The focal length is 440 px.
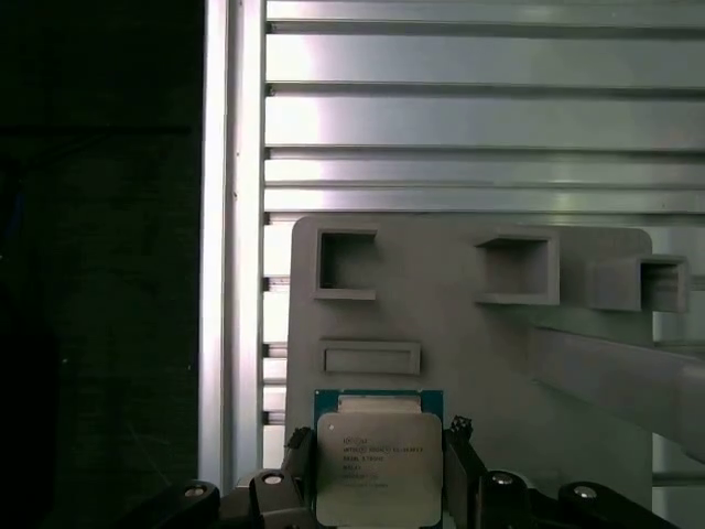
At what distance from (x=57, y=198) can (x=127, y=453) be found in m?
0.657

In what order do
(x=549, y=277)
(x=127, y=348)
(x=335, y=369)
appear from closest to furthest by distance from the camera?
1. (x=549, y=277)
2. (x=335, y=369)
3. (x=127, y=348)

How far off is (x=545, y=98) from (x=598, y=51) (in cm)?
4.5

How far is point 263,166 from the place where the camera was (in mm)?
267

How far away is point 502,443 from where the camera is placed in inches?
10.05

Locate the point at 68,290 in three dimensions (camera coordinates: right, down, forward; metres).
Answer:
(-0.704, 0.050, 1.079)

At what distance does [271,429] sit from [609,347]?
0.185 m

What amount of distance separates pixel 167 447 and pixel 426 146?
1.059 metres

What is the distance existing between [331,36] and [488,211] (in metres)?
0.146

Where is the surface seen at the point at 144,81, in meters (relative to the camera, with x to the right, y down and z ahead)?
(-0.523, -0.480, 1.096)

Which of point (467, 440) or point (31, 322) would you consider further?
point (31, 322)

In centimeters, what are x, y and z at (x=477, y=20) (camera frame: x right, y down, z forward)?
(7.9, -15.7, 27.1)

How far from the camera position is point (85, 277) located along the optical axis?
3.543 ft

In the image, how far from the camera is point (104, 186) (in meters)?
1.089

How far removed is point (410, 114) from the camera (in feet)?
0.881

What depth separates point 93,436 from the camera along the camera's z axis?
1059 mm

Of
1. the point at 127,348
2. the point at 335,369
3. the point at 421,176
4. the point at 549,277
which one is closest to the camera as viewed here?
the point at 549,277

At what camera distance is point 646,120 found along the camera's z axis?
27.1 centimetres

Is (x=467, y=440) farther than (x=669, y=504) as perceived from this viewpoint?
No

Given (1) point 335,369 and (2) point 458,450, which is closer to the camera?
(2) point 458,450

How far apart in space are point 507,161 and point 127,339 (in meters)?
1.059

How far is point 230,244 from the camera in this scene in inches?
10.44

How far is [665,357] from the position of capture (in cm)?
14.5
